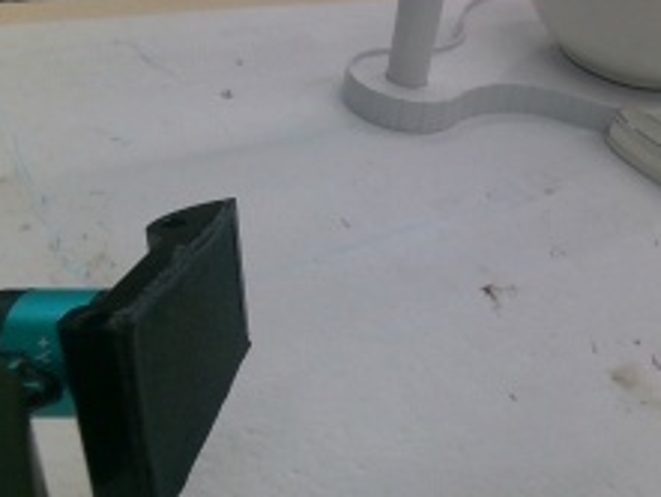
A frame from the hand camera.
Input: Need the closer of pixel <512, 309> and pixel <273, 408> to the camera. Tell me briefly.
Output: Measured from the camera, the closer of pixel <512, 309> and pixel <273, 408> is pixel <273, 408>.
Input: Which is closest to the camera between pixel <222, 115> and pixel <133, 438>? Tell me briefly.
Output: Of pixel <222, 115> and pixel <133, 438>, the shallower in depth is pixel <133, 438>.
Input: Give me the depth of pixel <201, 133>. Tell me briefly.
Output: The estimated depth of pixel <201, 133> from the camera is 10.9in.
Input: How far off is pixel <46, 103> from whoever took this picture? Tell me briefly.
Output: In camera coordinates, pixel <46, 103> has a depth of 11.0in.
Input: How far away does pixel <635, 109> sit from the point where this was shot? Tell me briefly.
Output: The distance from the camera to pixel <635, 109> is 12.3in.
Input: Estimate the real-world distance between pixel <273, 408> and pixel <133, 438>. Tell me briefly.
Output: Straight-line distance, pixel <273, 408> to pixel <133, 438>: 4.1in.
